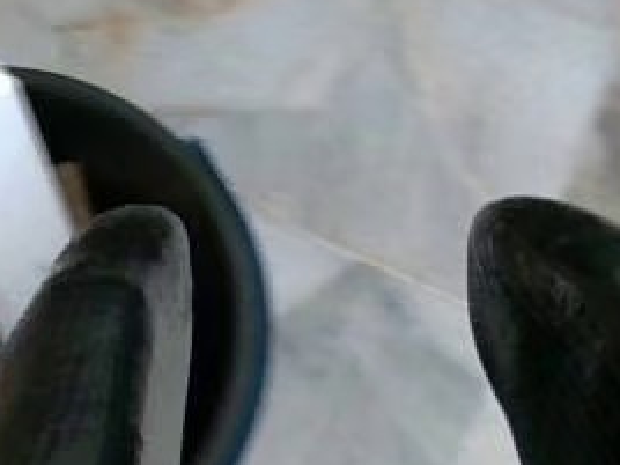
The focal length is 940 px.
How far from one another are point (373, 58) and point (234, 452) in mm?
508

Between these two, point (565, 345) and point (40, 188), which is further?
point (40, 188)

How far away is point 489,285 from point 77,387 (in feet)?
0.153

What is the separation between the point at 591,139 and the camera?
0.852 metres

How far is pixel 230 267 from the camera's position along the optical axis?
47.5 cm

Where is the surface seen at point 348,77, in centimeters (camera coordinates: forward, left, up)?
(85.4, -3.3, 14.2)

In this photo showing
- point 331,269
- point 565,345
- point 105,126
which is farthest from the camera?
point 331,269

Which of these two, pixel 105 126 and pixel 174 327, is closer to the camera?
pixel 174 327

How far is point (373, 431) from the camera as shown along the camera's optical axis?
0.732m

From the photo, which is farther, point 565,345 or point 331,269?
point 331,269

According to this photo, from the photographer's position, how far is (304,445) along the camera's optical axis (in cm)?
72.3

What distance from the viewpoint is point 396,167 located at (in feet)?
2.710

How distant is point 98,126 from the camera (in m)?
0.520

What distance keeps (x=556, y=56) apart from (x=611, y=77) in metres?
0.053

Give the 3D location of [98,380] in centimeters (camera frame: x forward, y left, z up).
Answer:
(6.1, 1.4, -1.0)

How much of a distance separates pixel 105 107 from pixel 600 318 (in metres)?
0.463

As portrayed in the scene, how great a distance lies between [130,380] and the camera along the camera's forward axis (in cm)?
6.2

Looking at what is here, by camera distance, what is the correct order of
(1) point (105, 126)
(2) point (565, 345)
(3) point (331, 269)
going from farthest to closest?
(3) point (331, 269) > (1) point (105, 126) > (2) point (565, 345)

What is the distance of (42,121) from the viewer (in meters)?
0.532

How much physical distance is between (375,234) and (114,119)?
1.116 ft

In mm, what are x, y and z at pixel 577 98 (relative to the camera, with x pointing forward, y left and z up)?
(866, -239, 122)

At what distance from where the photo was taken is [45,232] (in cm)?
53.3

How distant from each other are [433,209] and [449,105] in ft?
0.340
